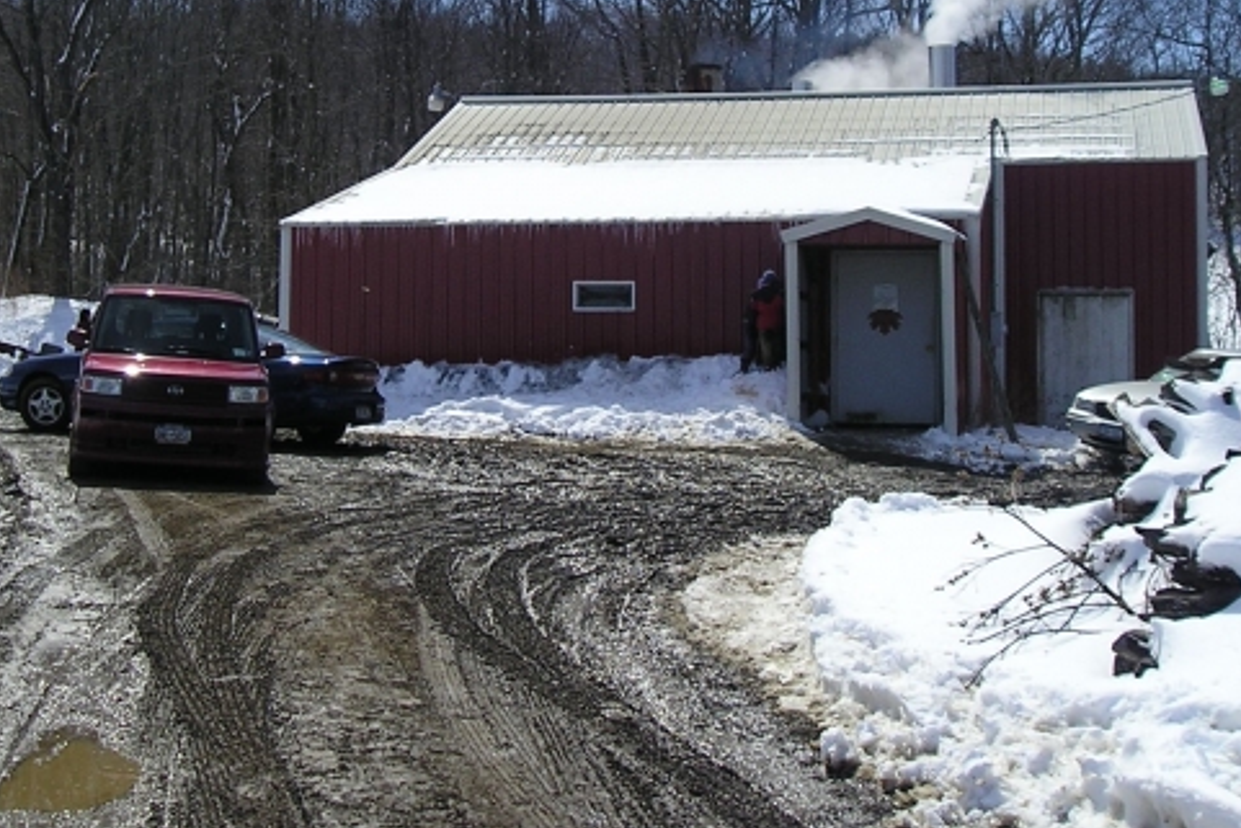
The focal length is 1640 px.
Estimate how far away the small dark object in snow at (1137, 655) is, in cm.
650.0
